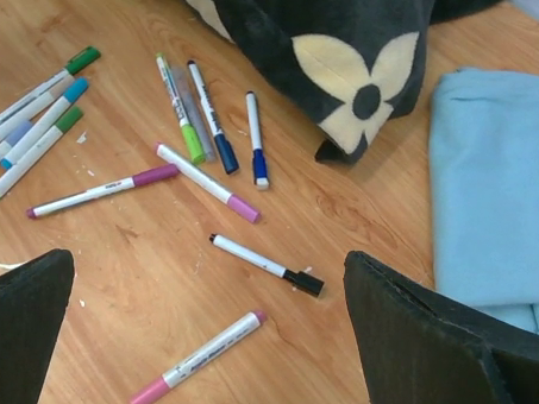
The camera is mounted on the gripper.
the green cap seen at (91, 52) from gripper fingertips ... 418 mm
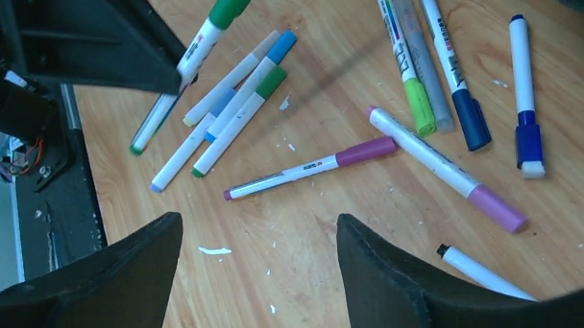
the pink pen seen at (382, 146) from gripper fingertips ... 141 mm
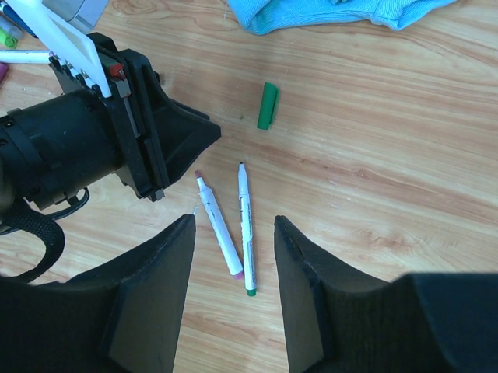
the green cap seen at (270, 91) from gripper fingertips ... 165 mm
